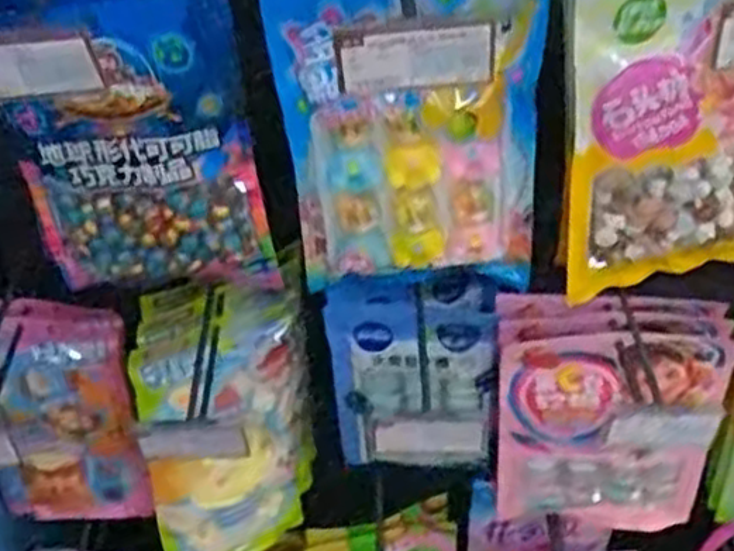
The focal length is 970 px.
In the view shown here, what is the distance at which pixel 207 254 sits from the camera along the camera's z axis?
685 millimetres

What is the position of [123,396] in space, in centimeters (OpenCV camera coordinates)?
(-21.4, 10.6, 84.9)

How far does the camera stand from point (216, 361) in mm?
792

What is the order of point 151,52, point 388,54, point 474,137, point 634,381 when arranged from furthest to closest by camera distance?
point 634,381
point 474,137
point 151,52
point 388,54

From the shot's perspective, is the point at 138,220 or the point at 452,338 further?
the point at 452,338

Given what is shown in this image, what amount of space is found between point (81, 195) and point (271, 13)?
17.7 centimetres

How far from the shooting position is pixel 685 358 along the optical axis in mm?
787

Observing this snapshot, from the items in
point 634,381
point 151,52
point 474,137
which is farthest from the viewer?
point 634,381

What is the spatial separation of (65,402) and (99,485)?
116 mm

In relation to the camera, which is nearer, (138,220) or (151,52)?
(151,52)

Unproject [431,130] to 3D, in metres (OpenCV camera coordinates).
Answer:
(0.043, -0.097, 0.643)

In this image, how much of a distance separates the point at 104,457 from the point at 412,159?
1.436 feet

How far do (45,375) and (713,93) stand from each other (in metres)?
0.57

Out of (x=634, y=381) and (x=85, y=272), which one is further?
(x=634, y=381)

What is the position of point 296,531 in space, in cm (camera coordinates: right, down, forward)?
(-7.2, 26.1, 99.3)

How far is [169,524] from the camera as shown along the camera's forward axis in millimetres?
859

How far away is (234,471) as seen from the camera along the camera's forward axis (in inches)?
34.48

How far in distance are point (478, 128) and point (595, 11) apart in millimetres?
106

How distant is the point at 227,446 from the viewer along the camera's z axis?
2.245 feet

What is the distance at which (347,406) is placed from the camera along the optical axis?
88.6 cm

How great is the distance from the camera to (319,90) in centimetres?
63.6

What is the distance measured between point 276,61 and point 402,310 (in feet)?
0.85

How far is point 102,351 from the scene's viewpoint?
2.675 feet
